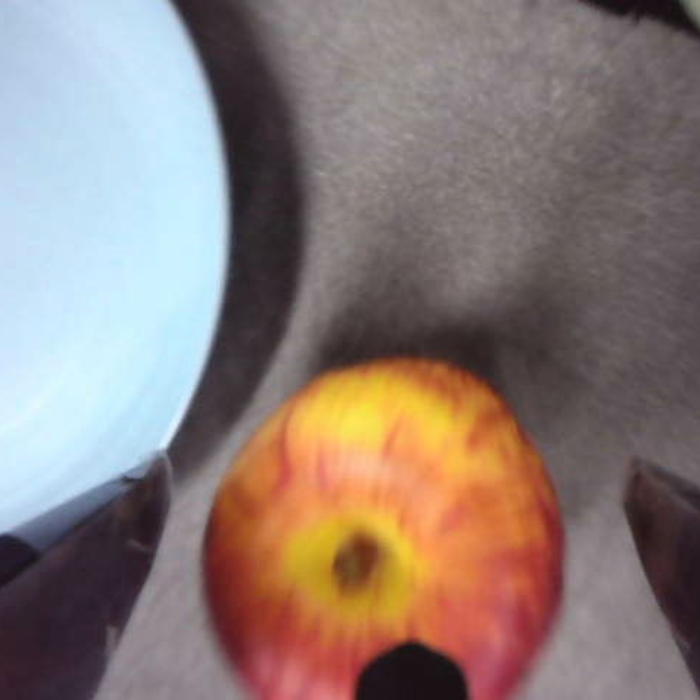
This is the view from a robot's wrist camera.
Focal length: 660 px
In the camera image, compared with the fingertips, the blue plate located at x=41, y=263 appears higher.
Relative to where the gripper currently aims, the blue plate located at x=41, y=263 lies 4 in left and 1 in up.
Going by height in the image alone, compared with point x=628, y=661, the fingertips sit higher.
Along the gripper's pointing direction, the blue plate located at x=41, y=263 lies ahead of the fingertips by 2 in.
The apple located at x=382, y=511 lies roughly 1 in from the fingertips.
